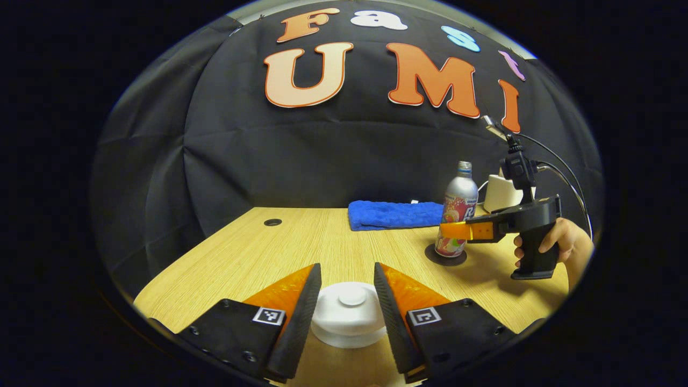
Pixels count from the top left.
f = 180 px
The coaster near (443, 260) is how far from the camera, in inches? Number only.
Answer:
10.4
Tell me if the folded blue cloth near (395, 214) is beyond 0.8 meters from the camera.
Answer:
no
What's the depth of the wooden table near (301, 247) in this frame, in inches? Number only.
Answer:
13.8
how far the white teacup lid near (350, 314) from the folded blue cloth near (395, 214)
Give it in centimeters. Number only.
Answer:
38.2
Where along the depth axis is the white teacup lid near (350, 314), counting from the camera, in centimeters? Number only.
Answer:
11.3
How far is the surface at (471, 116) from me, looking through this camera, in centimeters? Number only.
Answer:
41.6
